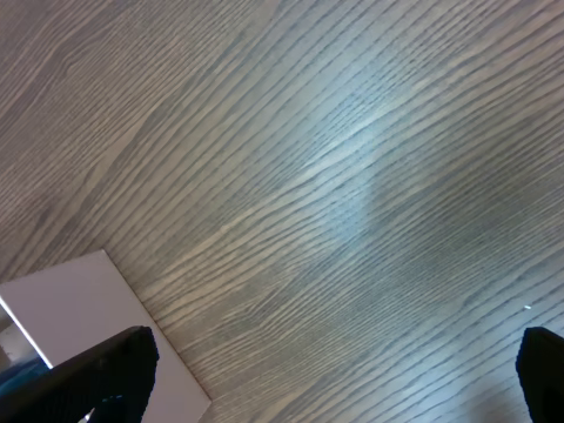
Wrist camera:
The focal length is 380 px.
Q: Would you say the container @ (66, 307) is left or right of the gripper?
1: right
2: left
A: 2
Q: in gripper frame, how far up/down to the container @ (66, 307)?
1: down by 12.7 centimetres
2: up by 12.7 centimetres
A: 1
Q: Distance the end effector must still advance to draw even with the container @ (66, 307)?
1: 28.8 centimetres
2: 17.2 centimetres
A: 2
